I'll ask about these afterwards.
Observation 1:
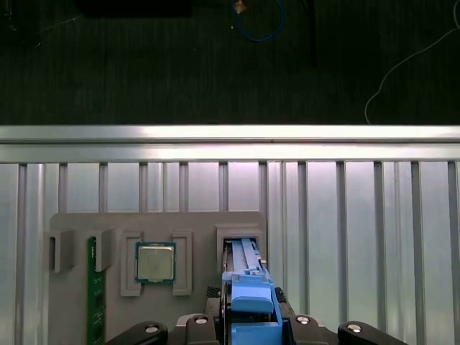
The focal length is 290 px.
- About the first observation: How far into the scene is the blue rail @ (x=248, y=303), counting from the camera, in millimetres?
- ~119 millimetres
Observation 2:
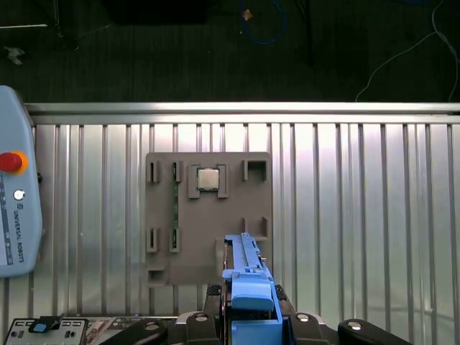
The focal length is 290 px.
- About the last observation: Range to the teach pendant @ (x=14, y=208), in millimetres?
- ~430 millimetres
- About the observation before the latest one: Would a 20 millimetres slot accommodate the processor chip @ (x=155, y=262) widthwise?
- No
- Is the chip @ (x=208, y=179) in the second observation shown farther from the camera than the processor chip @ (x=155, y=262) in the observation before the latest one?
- Yes
